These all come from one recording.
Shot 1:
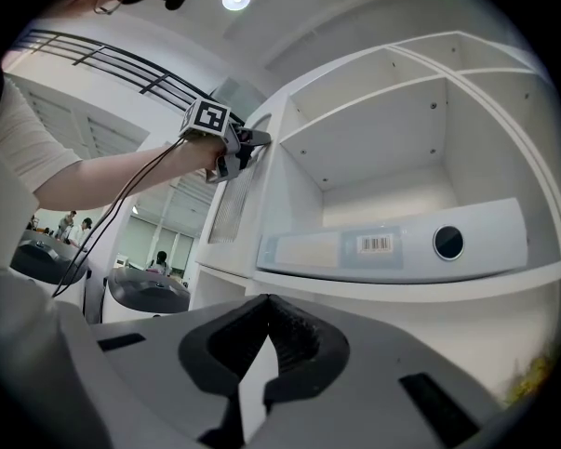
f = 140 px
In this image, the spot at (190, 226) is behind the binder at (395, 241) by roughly 4.315 m.
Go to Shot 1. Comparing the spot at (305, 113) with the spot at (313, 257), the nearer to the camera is the spot at (313, 257).
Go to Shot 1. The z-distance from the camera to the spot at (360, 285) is 0.116 m.
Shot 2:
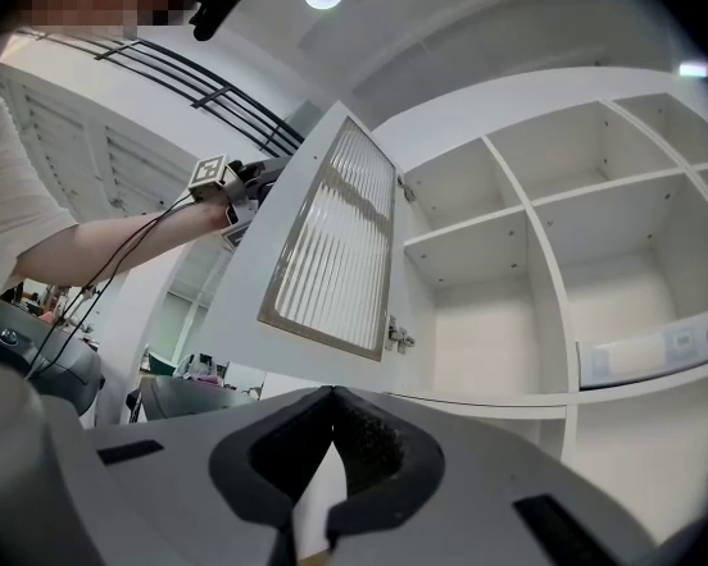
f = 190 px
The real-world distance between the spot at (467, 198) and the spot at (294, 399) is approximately 0.759 m.
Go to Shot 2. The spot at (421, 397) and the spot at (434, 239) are 0.310 m apart.
